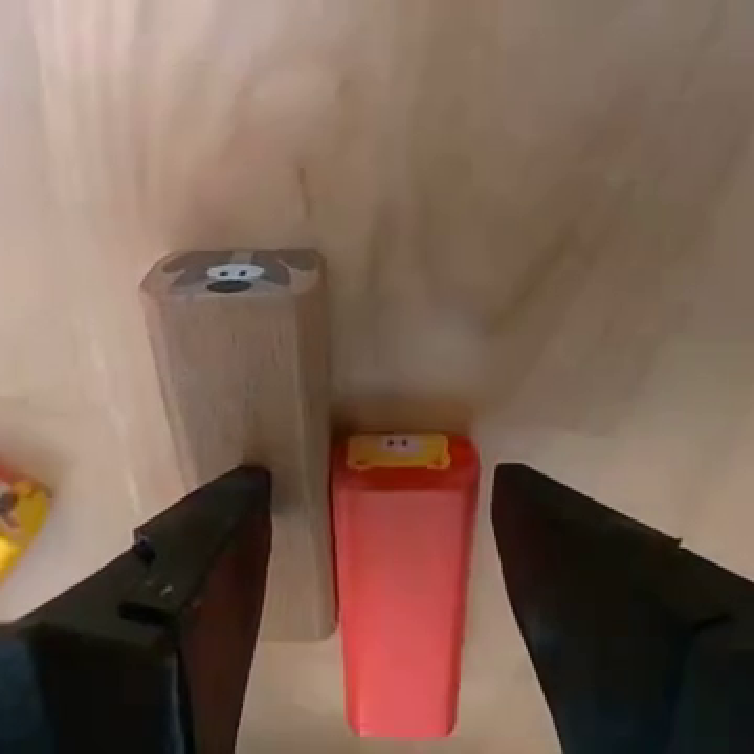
Q1. If this photo were flipped top-to-bottom, would the red block at <403, 577> be to the left or right of the tan block at <237, 409>?
A1. Right

Q2. If sunlight bounced off a mirror at the tan block at <237, 409> and landed on the red block at <403, 577>, which way in the frame would the reflected light travel, right or left?
A2. Right

